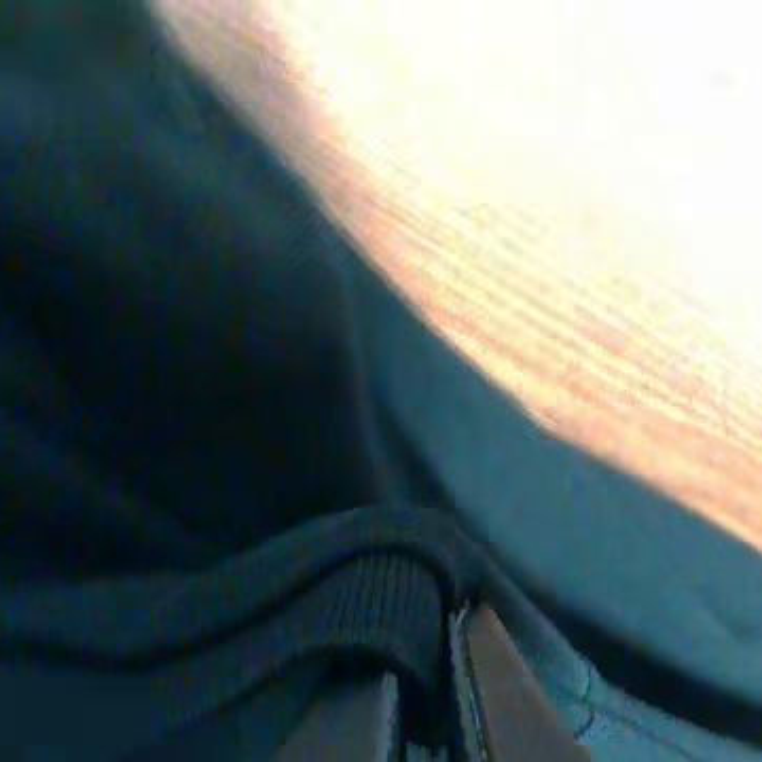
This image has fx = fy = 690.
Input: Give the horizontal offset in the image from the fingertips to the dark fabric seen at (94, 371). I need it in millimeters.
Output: Left 59 mm
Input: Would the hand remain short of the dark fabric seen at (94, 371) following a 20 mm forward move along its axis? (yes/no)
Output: Yes
